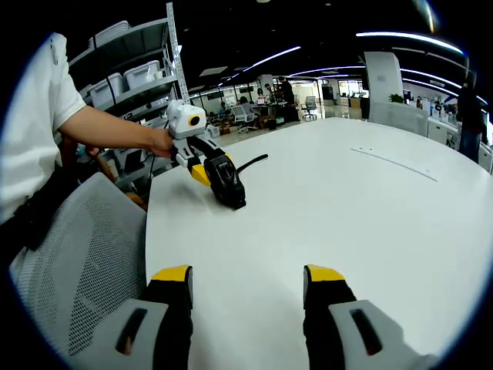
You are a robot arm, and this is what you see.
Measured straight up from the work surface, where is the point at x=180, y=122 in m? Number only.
0.164
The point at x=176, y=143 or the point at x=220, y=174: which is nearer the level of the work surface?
point at x=220, y=174
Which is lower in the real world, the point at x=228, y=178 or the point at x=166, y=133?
point at x=228, y=178
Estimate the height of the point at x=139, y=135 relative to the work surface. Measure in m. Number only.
0.172
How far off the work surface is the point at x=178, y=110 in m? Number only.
0.189
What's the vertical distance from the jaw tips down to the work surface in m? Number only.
0.049
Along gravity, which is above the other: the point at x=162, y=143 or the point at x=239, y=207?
point at x=162, y=143
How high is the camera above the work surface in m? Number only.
0.165
